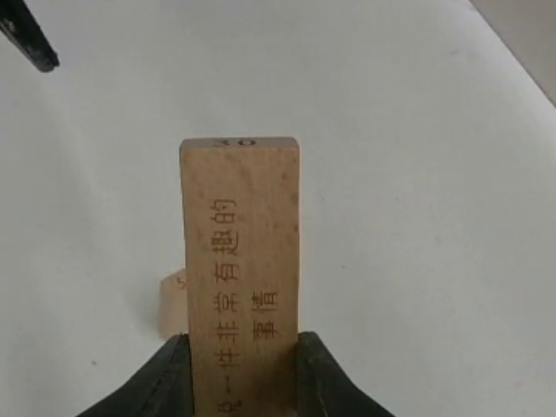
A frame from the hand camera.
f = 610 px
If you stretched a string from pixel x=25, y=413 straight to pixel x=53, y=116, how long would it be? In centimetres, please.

23.2 cm

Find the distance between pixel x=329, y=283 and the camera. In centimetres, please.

44.8 cm

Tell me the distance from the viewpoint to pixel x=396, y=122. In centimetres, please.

54.8 cm

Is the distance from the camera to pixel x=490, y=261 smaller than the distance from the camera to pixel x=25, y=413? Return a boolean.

False

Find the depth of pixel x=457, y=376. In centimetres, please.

42.7 cm

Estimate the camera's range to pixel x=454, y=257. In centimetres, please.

48.2 cm

